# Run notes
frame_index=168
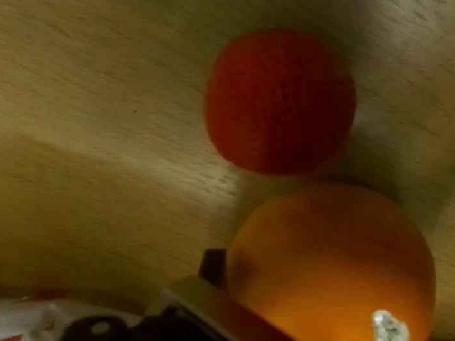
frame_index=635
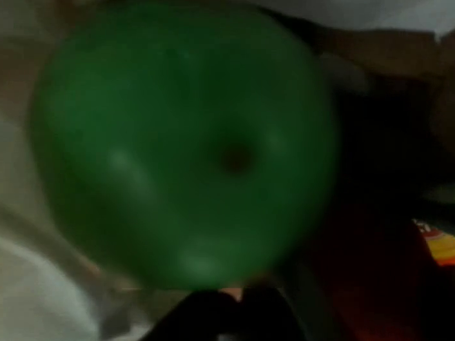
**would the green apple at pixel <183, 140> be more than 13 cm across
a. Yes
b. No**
b.

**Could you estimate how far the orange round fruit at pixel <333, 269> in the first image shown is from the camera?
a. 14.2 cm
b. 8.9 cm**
a.

